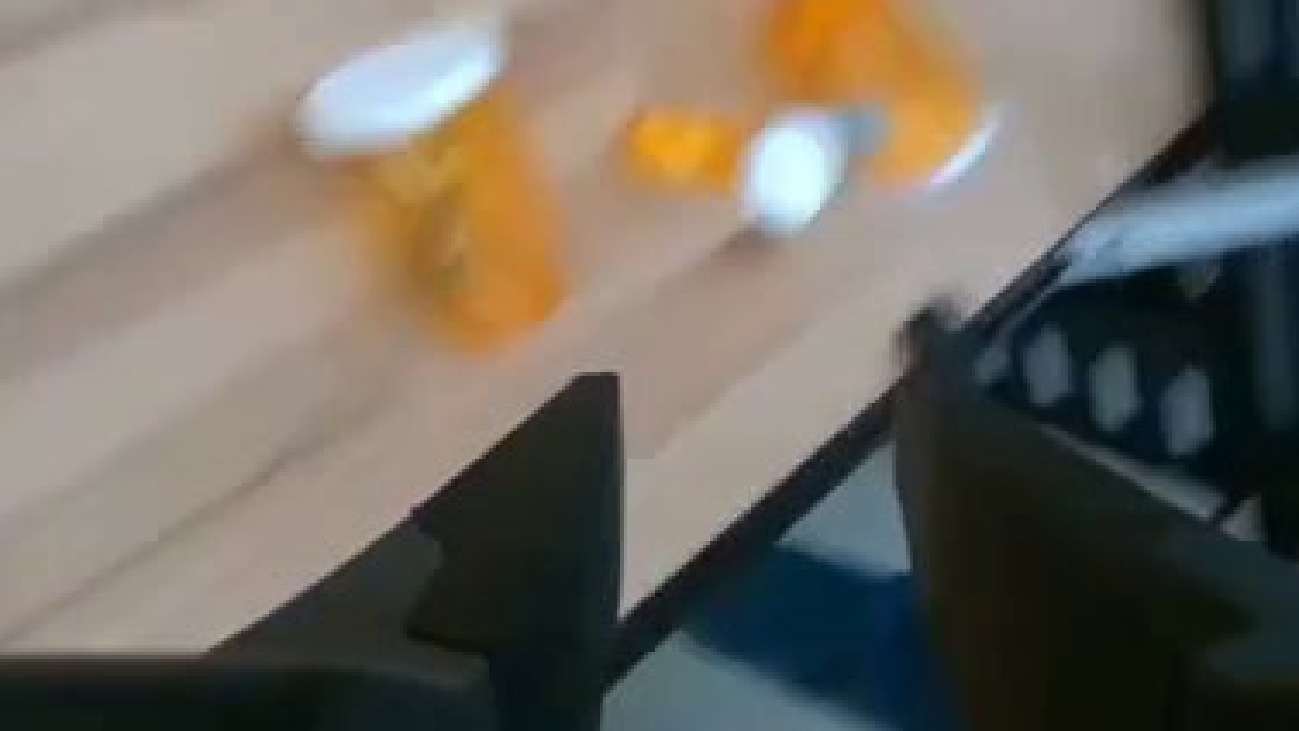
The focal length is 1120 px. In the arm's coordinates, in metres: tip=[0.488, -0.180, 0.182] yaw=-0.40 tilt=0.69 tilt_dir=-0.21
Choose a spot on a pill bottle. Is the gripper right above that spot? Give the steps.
Pill bottle: pixel (404, 115)
Spot straight below the gripper: (195, 176)
Gap right in the image ≈ 0.033 m
Gap up in the image ≈ 0.014 m
Image right, in the arm's axes = (cos(yaw), sin(yaw)) = (cos(-0.40), sin(-0.40)) = (0.921, -0.389)
Image up, in the arm's axes = (-sin(yaw), cos(yaw)) = (0.389, 0.921)
Move = gap right × image right + gap up × image up = 0.033 × (0.921, -0.389) + 0.014 × (0.389, 0.921) = (0.036, 0.000) m
Target = tip + move = (0.488, -0.180) + (0.036, 0.000) = (0.524, -0.180) m
Length of the move = √(0.036² + 0.000²) = 0.036 m
Lined up (within 0.02 m)? 0.036 ≥ 0.02, so no
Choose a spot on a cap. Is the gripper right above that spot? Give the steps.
Cap: pixel (797, 153)
Spot straight below the gripper: (195, 176)
Gap right in the image ≈ 0.122 m
Gap up in the image ≈ 0.001 m
Image right, in the arm's axes = (cos(yaw), sin(yaw)) = (cos(-0.40), sin(-0.40)) = (0.921, -0.389)
Image up, in the arm's axes = (-sin(yaw), cos(yaw)) = (0.389, 0.921)
Move = gap right × image right + gap up × image up = 0.122 × (0.921, -0.389) + 0.001 × (0.389, 0.921) = (0.113, -0.047) m
Target = tip + move = (0.488, -0.180) + (0.113, -0.047) = (0.601, -0.227) m
Length of the move = √(0.113² + (-0.047)²) = 0.122 m
Lined up (within 0.02 m)? 0.122 ≥ 0.02, so no
